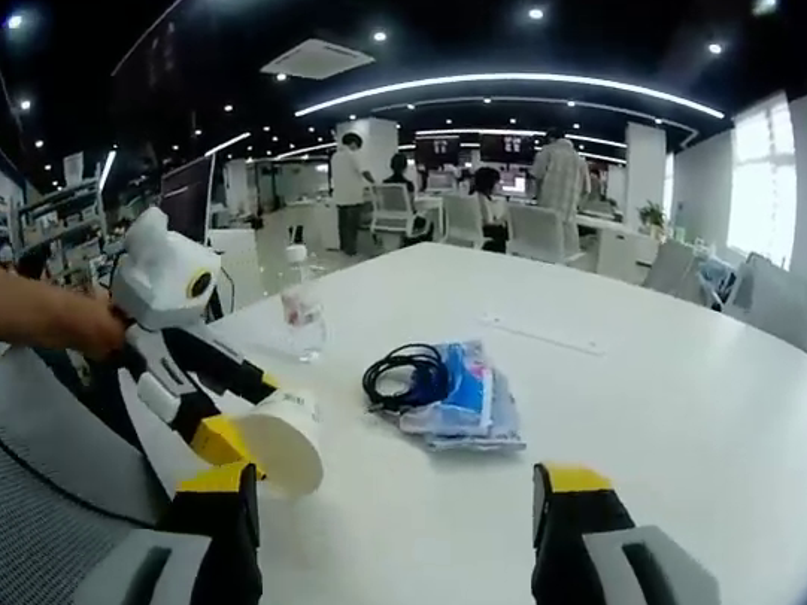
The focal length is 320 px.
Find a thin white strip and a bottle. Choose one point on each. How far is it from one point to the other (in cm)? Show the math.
Thin white strip: at (482, 76), depth ≈ 304.8 cm
Bottle: at (300, 301), depth ≈ 43.8 cm
Offset across the image ≈ 361.9 cm
Depth offset = 304.8 - 43.8 = 261.0 cm
Total distance = sqrt(offset across the image^2 + depth offset^2) = sqrt(361.9^2 + 261.0^2) = 446.2 cm
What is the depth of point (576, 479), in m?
0.088
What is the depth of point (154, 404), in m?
0.146
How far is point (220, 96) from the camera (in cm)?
323.8
